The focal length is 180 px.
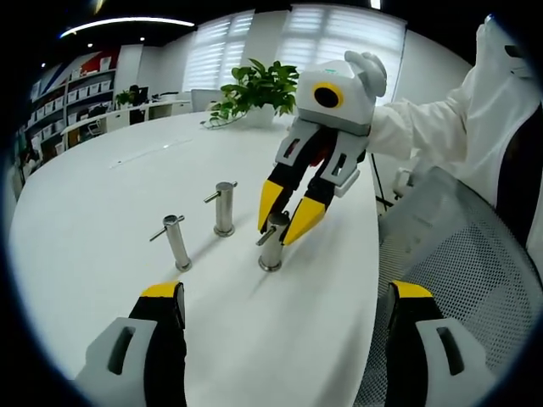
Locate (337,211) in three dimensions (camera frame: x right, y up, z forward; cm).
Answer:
(9.8, -0.8, 31.5)

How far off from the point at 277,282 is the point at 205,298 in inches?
2.92

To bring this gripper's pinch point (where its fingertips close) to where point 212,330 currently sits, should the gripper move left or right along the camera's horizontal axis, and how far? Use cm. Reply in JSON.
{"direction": "left", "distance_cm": 6.3}

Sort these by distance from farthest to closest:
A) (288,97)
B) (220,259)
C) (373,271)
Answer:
(288,97)
(373,271)
(220,259)

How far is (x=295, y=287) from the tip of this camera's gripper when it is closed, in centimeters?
6.4

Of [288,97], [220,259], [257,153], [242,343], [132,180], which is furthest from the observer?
[288,97]

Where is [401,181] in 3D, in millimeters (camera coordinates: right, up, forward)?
(1299, 276, 1645)

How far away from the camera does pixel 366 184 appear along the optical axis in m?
0.472

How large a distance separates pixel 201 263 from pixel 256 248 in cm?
6.8

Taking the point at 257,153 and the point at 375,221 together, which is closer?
the point at 375,221

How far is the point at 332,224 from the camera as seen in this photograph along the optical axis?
278 millimetres

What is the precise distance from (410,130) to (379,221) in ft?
0.630

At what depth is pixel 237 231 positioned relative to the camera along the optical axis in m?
0.224

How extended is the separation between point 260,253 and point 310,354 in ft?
0.408

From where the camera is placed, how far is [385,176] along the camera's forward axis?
209.6 cm

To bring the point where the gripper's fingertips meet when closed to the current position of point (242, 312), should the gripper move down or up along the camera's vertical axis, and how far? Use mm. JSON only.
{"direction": "down", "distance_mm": 36}

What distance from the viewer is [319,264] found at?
20.6 centimetres

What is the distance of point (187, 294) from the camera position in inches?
5.40

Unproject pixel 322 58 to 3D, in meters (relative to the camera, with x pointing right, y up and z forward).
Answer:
(0.541, 2.028, 1.773)

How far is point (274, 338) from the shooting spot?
12.4cm

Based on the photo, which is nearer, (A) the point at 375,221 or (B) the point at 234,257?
(B) the point at 234,257

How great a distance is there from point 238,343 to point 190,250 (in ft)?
0.377

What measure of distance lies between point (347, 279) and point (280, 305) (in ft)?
0.291

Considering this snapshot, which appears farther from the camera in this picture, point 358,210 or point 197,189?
point 358,210

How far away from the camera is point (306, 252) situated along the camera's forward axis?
0.219 meters

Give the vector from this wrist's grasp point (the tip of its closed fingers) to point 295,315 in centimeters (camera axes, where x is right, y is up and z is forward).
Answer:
(0.8, -4.3, 3.0)

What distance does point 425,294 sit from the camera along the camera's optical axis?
71 mm
